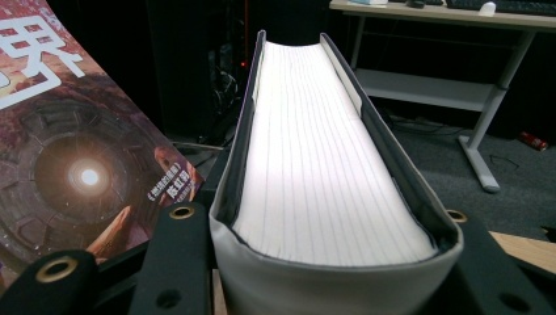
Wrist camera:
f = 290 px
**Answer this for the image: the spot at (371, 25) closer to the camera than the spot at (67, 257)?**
nope

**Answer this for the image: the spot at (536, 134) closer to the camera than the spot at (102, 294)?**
nope

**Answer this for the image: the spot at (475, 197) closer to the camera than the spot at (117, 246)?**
nope

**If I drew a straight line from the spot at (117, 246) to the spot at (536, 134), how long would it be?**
2.38 meters

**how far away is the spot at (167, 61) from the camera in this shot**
1.22 meters

